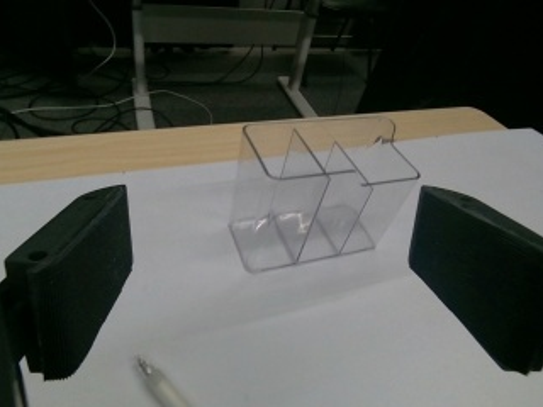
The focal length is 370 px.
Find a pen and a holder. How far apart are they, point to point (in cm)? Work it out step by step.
Pen: at (162, 387), depth: about 22.3 cm
Holder: at (328, 177), depth: about 23.8 cm
Difference in the image plane: about 16.6 cm
Depth difference = 23.8 - 22.3 = 1.5 cm
Distance = sqrt(difference in the image plane^2 + depth difference^2) = sqrt(16.6^2 + 1.5^2) = 16.7 cm
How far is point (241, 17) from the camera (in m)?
1.518
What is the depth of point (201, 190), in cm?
35.8
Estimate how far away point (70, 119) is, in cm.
145.6
